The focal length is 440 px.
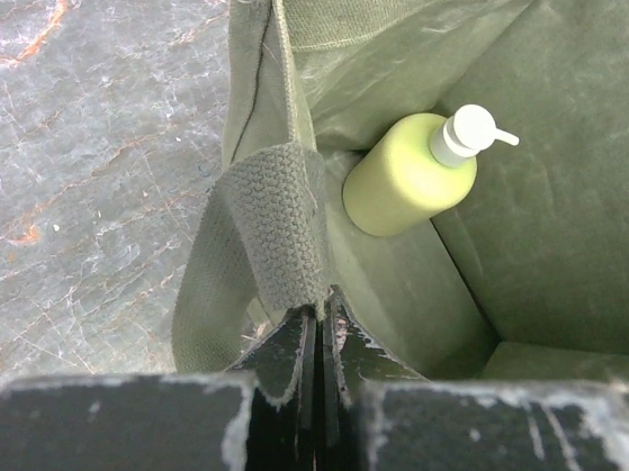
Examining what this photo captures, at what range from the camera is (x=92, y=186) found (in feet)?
1.203

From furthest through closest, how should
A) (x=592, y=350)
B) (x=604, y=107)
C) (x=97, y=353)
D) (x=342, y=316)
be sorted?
(x=97, y=353) > (x=592, y=350) > (x=604, y=107) > (x=342, y=316)

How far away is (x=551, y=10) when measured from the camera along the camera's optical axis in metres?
0.230

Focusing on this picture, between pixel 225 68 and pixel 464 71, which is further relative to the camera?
pixel 225 68

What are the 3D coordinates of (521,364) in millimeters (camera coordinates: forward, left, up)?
(346, -166, -104)

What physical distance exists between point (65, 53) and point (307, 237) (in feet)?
1.215

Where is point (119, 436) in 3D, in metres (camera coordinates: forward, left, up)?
(0.037, 0.016, -0.017)

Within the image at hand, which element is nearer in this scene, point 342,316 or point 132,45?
point 342,316

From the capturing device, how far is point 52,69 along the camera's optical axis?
0.379 metres

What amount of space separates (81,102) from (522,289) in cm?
39.9

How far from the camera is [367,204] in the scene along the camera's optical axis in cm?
36.0

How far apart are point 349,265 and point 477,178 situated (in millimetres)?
132

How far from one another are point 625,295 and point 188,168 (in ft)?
1.126

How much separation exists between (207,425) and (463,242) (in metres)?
0.374

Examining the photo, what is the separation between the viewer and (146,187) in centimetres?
37.7

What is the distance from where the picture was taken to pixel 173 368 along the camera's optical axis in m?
0.353

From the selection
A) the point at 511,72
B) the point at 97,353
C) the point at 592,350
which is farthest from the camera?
the point at 97,353

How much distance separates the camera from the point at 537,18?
238 millimetres

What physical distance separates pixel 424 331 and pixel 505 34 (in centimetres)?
25.2

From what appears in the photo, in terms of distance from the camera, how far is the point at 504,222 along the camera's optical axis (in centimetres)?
33.0

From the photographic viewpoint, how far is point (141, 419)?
37mm

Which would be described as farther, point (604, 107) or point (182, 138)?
point (182, 138)

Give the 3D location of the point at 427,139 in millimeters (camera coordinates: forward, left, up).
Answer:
(303, -79, 67)
